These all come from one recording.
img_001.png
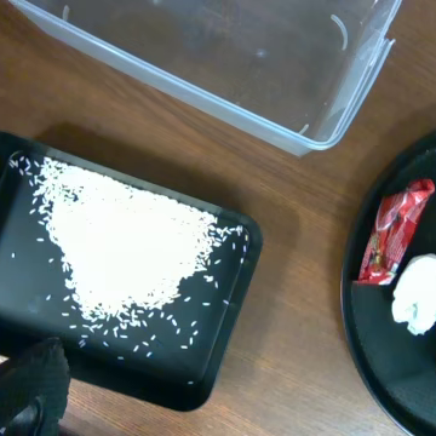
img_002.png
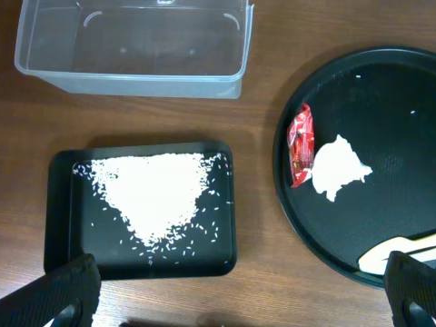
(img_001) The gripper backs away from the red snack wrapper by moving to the left.
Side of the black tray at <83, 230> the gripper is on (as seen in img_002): right
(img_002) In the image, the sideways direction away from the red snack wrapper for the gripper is left.
